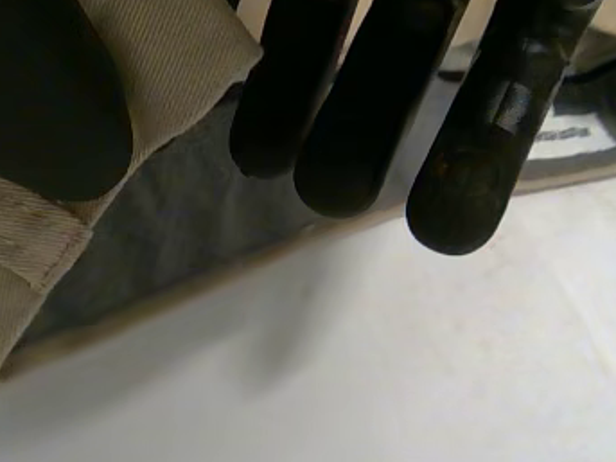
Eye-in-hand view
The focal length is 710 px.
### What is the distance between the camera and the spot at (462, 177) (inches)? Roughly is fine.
5 inches

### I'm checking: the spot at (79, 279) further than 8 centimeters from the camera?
Yes

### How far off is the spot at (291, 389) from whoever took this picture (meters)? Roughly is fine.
0.16 meters

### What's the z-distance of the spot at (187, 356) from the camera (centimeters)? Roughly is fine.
15 centimeters

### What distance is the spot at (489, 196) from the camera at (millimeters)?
116 millimeters

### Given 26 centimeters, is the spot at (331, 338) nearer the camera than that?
Yes

